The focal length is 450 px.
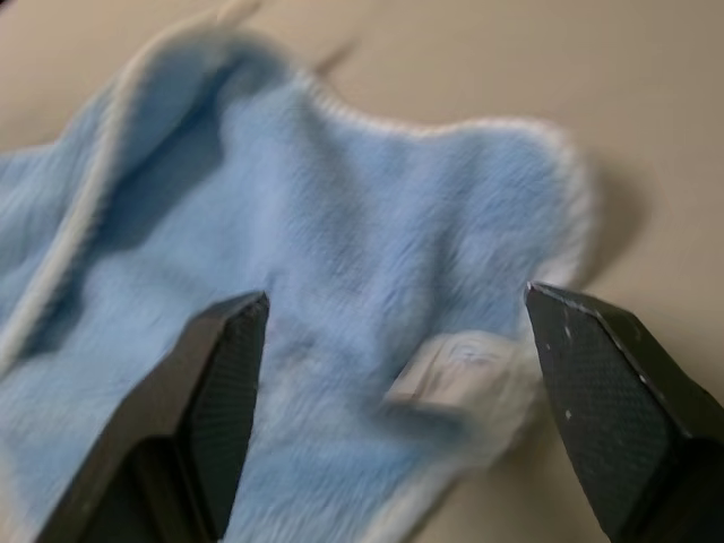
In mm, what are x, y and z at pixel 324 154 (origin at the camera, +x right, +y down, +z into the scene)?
(-11, -40, 153)

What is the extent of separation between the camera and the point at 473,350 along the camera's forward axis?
0.354 ft

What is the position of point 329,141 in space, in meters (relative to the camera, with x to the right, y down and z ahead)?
(-0.009, -0.046, 0.158)

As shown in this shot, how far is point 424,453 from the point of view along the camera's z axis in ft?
0.346

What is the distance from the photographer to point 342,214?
137mm

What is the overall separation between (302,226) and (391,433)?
0.065 meters

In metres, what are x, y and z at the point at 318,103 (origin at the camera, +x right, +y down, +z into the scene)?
(-0.015, -0.065, 0.173)

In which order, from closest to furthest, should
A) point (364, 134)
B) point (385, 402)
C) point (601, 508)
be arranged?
point (601, 508) < point (385, 402) < point (364, 134)

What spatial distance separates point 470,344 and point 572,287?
0.031 meters

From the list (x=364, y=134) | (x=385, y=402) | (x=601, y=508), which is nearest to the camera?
(x=601, y=508)

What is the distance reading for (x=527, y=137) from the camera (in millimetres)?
124

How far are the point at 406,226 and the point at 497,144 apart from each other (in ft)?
0.116

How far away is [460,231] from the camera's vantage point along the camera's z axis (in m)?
0.121

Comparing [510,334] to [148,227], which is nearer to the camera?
[510,334]

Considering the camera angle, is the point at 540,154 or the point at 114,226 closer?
the point at 540,154

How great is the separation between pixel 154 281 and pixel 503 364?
12.3cm

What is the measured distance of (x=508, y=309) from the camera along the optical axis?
0.371ft

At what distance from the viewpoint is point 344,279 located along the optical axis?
0.125 meters

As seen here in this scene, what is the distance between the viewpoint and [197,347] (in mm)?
69

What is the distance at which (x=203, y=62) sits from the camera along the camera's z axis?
0.179 meters

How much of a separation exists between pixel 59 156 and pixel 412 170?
151 mm

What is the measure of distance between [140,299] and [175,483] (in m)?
0.113

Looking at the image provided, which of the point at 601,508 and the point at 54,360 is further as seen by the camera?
the point at 54,360
